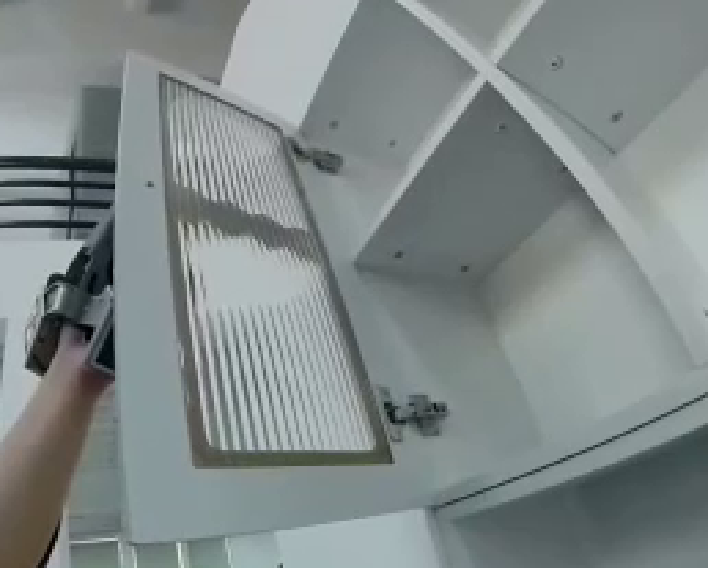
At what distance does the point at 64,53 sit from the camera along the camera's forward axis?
2975 millimetres

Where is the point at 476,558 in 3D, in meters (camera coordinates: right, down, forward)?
(0.131, 0.257, 0.343)

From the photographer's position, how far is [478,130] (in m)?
0.439

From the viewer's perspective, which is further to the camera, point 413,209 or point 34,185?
point 34,185

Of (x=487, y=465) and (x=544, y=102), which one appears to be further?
(x=487, y=465)

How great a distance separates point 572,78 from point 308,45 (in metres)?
1.117

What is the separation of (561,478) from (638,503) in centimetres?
24.0

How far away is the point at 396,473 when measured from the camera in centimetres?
37.5

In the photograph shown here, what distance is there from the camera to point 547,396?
53.8cm

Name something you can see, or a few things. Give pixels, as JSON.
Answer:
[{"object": "slatted door", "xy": [245, 308]}]

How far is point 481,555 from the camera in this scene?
0.348 m

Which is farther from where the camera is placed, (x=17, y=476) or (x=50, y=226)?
(x=50, y=226)

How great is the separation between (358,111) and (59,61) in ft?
12.073

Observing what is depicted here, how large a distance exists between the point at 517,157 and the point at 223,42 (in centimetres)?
424.6

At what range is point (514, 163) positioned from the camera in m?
0.487

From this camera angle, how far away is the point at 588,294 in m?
0.518

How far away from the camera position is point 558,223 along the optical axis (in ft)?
1.865

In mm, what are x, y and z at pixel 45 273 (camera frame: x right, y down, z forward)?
(-1343, -127, 1572)
